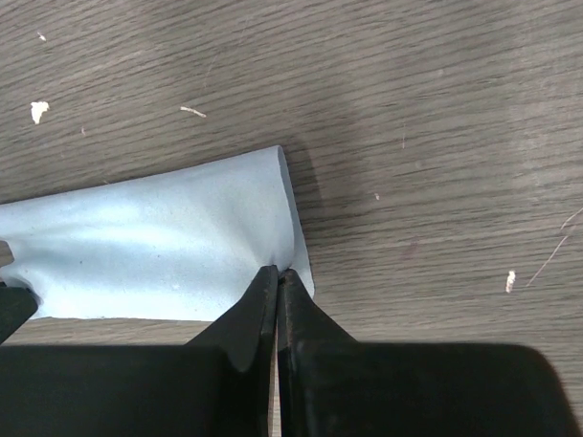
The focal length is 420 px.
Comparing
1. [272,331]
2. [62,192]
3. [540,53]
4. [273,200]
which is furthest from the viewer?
[62,192]

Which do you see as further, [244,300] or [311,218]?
[311,218]

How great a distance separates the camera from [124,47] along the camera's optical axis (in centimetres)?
14.2

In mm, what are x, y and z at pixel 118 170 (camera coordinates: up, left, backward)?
(19, 67, -160)

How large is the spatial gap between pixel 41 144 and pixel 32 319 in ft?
0.305

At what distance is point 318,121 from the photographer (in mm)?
137

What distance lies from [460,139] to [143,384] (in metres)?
0.122

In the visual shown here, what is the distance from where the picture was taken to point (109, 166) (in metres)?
0.160

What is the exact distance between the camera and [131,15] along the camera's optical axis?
13.7cm

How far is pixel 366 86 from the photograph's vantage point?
0.130 metres

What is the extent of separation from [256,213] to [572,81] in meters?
0.103

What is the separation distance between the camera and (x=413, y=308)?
153 millimetres

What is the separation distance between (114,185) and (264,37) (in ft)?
0.265

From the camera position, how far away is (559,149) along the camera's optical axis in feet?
0.406

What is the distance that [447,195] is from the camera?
136 millimetres

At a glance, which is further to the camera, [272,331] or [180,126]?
[180,126]

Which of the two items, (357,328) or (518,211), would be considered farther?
(357,328)

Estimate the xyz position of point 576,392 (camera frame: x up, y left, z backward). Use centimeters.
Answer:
(-6.4, -10.5, -15.1)

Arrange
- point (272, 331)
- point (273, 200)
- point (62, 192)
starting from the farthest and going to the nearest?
1. point (62, 192)
2. point (273, 200)
3. point (272, 331)

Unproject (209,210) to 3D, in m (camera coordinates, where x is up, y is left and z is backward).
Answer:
(0.003, 0.030, -0.150)

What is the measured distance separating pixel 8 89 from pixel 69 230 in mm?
59

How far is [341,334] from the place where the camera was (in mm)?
87

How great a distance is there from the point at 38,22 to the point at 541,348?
0.214 metres
